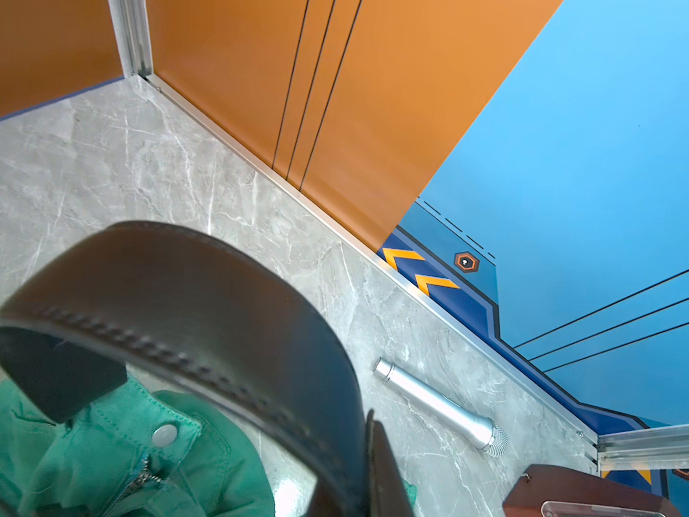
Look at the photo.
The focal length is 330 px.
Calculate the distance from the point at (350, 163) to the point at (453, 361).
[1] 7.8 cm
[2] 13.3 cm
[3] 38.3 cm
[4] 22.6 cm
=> 3
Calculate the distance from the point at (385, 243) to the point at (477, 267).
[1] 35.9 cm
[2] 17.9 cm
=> 2
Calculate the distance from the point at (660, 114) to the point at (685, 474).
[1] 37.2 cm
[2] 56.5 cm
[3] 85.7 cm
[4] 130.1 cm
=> 2
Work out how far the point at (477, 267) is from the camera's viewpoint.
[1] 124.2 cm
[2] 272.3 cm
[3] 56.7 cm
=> 3
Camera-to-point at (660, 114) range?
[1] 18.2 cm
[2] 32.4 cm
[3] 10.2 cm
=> 2
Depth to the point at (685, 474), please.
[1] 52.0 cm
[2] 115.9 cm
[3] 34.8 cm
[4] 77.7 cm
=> 1
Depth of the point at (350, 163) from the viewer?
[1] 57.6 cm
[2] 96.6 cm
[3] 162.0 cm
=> 1
